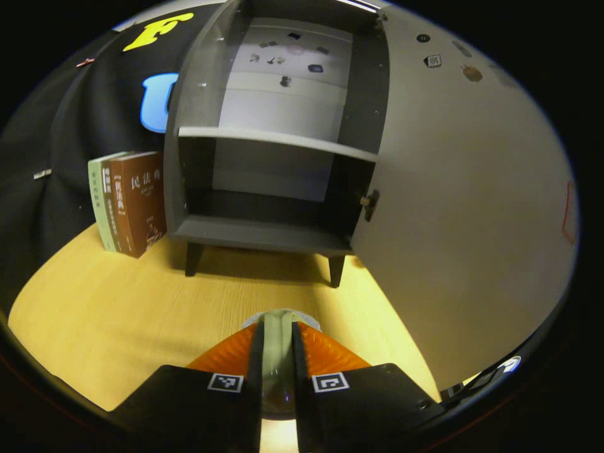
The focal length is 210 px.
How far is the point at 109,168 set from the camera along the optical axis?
0.247 meters

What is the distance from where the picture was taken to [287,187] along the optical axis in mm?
568

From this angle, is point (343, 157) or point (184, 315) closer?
point (184, 315)

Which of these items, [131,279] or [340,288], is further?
[340,288]

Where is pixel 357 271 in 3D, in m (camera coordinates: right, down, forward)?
(0.148, 0.133, 0.509)

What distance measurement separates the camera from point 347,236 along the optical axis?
407mm

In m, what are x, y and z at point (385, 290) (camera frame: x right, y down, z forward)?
(0.123, 0.103, 0.262)

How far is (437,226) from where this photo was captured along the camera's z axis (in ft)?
0.638

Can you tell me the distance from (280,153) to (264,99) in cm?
20.0

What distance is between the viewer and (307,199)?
1.944ft

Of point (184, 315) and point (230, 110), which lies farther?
point (230, 110)

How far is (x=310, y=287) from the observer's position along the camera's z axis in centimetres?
41.8

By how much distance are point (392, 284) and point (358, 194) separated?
21.4 centimetres

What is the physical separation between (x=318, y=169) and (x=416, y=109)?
0.369m

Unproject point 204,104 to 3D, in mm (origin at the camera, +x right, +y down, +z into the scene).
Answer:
(-192, -294, 310)

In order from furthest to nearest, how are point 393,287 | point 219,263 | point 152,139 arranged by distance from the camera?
point 152,139
point 219,263
point 393,287

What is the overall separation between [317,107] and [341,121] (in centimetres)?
8.7

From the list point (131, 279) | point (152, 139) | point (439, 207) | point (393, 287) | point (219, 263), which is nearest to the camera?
point (439, 207)

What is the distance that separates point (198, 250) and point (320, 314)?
0.281 meters

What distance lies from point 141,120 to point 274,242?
0.725 metres

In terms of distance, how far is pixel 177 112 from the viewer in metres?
0.217

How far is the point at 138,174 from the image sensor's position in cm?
31.4

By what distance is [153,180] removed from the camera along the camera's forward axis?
0.373 metres
